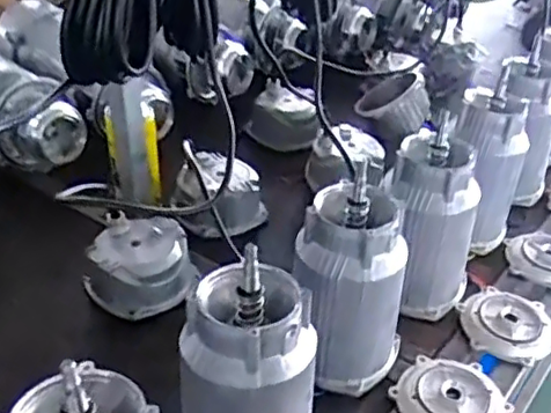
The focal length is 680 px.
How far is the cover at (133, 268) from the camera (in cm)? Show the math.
Opposite edges: (82, 276), (196, 276)
Physical size: about 14.6 cm
Size in the image = 196 - 82 = 114 px
Depth = focal length * physical size / size in the image = 680 * 14.6 / 114 = 87.1 cm
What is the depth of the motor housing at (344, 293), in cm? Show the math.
Opposite edges: (360, 161), (339, 394)
Physical size: about 26.0 cm
Size in the image = sqrt((360 - 339)^2 + (394 - 161)^2) = 234 px
Depth = focal length * physical size / size in the image = 680 * 26.0 / 234 = 75.6 cm
